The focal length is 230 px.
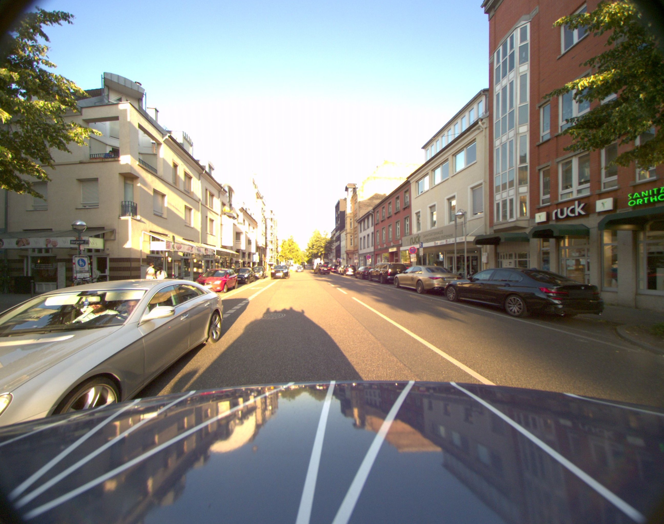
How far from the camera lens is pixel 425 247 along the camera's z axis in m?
17.9

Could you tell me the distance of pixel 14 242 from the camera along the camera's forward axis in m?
12.1

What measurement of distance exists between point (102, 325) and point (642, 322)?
12392mm

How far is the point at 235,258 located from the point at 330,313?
29120 mm

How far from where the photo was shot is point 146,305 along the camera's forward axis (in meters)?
3.08

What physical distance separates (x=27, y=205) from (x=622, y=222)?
45.8 ft

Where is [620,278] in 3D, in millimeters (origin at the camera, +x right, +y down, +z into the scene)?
(9567, 459, 7768)

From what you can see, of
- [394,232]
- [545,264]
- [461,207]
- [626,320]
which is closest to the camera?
[626,320]

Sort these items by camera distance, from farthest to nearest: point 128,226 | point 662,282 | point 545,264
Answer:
point 128,226 → point 545,264 → point 662,282

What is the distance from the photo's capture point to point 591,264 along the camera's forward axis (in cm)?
856

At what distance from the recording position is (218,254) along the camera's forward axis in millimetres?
22613

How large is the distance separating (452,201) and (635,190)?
9.82 metres

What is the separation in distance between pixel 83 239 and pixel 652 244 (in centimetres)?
2251

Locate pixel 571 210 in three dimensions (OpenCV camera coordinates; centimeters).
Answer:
(925, -208, 905)

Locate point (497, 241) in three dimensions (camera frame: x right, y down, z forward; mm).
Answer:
(8836, -1236, 12559)

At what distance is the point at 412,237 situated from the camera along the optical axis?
20.2 m

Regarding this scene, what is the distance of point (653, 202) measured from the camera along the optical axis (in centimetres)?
697

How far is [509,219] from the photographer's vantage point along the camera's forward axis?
12.9 metres

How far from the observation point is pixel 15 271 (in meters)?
13.7

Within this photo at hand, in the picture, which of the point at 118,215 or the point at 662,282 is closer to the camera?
the point at 662,282

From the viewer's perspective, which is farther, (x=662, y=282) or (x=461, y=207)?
(x=461, y=207)

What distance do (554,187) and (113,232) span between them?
2151cm

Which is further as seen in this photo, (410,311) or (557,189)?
(557,189)
